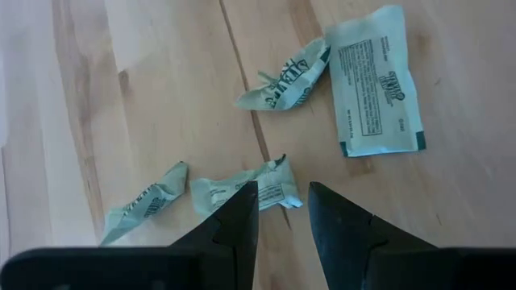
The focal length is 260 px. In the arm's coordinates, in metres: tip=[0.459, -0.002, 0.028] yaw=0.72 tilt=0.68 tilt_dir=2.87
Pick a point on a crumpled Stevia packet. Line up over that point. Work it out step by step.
Crumpled Stevia packet: pixel (270, 184)
Going straight down, the gripper lands at: (285, 193)
Gap right in the picture ≈ -0.007 m
Gap up in the picture ≈ 0.004 m
Picture right, in the arm's axes = (cos(yaw), sin(yaw)) = (cos(0.72), sin(0.72)) = (0.752, 0.659)
Picture up, in the arm's axes = (-sin(yaw), cos(yaw)) = (-0.659, 0.752)
Move = gap right * picture right + gap up * picture up = -0.007 * (0.752, 0.659) + 0.004 * (-0.659, 0.752) = (-0.008, -0.002) m
Goal = tip + move = (0.459, -0.002) + (-0.008, -0.002) = (0.451, -0.004) m
Length of the move = sqrt((-0.008)^2 + (-0.002)^2) = 0.008 m
Lined up to begin with (within 0.02 m)? 0.008 < 0.02, so yes
